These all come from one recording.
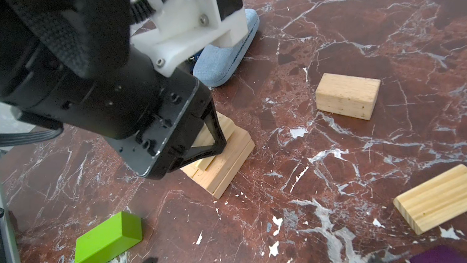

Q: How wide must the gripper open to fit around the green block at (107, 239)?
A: About 0.040 m.
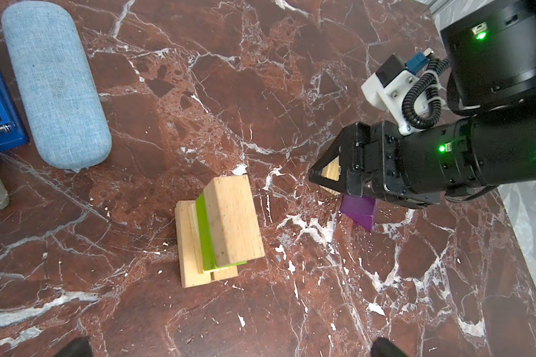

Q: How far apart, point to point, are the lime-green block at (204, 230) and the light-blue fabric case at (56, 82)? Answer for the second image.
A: Looks like 0.178 m.
